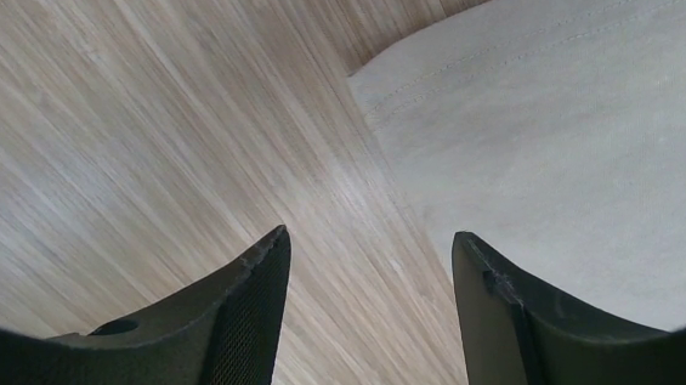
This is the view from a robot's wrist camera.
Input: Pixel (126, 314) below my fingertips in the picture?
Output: Yes.
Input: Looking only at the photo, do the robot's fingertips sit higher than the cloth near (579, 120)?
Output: No.
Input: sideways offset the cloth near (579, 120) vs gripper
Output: 7.9 centimetres to the right.
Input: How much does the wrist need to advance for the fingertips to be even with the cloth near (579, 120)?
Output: Around 5.3 centimetres forward.
